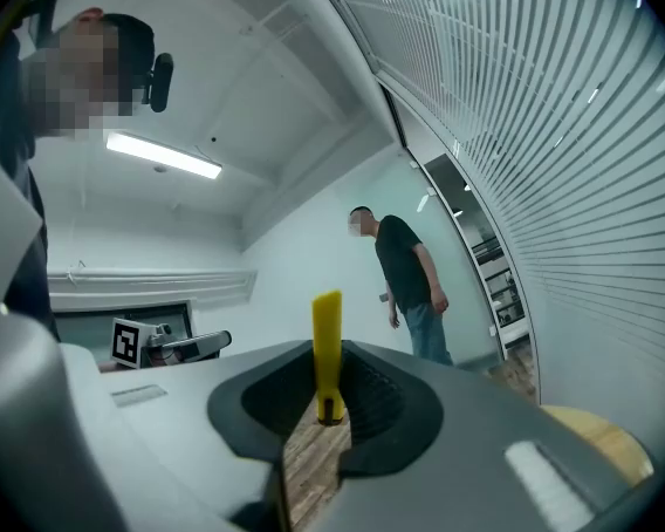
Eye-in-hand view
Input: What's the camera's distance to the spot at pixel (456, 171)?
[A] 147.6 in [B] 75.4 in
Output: B
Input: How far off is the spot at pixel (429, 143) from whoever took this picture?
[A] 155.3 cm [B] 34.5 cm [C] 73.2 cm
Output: A
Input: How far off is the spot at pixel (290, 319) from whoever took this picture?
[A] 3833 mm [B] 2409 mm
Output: B
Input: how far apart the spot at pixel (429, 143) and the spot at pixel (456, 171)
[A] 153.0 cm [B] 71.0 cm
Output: B
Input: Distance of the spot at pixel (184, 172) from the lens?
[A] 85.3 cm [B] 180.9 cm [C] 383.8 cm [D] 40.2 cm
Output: B
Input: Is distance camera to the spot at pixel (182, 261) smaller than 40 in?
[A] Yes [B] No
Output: B
